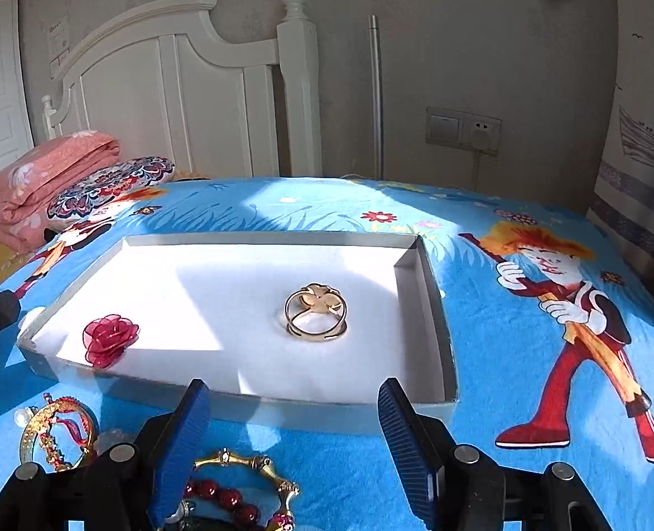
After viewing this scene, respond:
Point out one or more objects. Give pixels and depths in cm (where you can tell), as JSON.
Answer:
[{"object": "gold ring", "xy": [315, 313]}, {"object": "red cord bracelet", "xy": [60, 436]}, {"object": "shallow white tray", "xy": [269, 238], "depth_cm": 30.0}, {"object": "red rose brooch", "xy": [110, 338], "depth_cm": 19.6}]

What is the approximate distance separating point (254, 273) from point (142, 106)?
41.79 inches

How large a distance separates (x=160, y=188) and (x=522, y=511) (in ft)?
2.016

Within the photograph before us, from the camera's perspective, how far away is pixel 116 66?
3.066 feet

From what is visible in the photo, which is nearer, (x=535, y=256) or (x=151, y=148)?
(x=535, y=256)

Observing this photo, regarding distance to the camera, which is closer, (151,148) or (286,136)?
(286,136)

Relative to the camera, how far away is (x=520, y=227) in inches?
15.40

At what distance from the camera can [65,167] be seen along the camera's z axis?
2.948ft

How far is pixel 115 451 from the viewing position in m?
0.062

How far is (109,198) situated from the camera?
662mm

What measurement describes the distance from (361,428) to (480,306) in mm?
151

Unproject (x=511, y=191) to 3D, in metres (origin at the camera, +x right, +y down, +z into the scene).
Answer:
(0.437, -0.184, 0.718)

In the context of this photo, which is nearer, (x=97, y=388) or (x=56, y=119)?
(x=97, y=388)

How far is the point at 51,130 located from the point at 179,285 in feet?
5.966

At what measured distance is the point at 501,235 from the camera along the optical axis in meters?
0.365

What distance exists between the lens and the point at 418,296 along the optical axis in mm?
259

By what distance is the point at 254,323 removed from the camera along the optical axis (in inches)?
9.36

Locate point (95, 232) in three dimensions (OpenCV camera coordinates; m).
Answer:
(-0.325, -0.055, 0.408)
